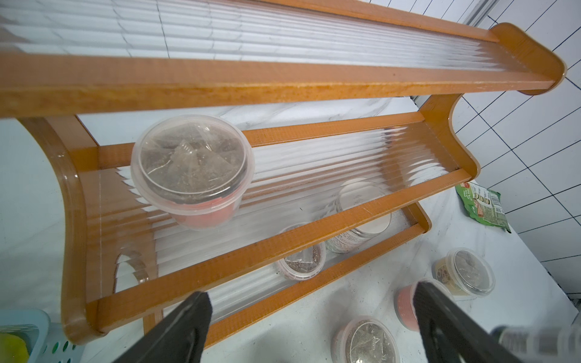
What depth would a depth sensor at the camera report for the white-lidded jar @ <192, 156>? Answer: 0.143 m
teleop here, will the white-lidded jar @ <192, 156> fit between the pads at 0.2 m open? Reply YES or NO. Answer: YES
